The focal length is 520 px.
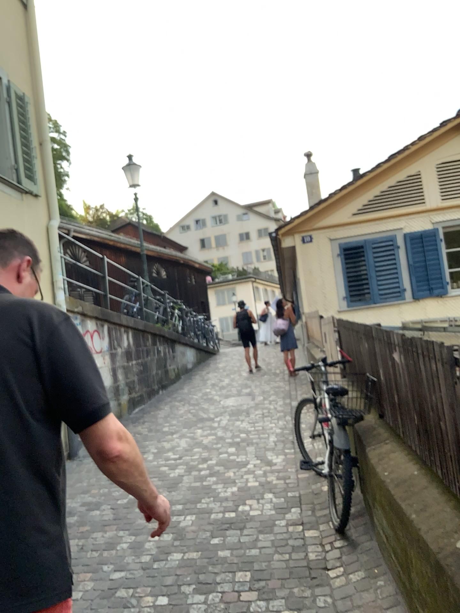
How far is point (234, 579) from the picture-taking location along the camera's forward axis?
2.87 metres

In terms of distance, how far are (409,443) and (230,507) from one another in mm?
1882

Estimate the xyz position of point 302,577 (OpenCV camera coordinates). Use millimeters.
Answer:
(387, 1486, 2816)

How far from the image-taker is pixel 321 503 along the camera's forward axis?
3.77 meters

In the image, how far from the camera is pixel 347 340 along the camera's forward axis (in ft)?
13.6

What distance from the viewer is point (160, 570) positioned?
306 centimetres

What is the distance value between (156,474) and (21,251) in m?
3.91

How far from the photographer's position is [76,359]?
110 centimetres

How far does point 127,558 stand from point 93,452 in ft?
8.20

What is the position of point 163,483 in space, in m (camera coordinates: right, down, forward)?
(-0.60, 1.59, 4.59)

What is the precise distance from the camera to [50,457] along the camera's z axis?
3.59 feet

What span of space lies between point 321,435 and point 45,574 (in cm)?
356

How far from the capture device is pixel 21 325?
1.08m

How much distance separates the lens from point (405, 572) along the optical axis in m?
2.29

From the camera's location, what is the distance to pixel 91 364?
3.69 ft

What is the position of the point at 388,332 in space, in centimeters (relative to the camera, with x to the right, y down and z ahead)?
(82, 15, 271)

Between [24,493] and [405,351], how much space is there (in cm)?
180

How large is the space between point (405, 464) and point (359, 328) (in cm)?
136
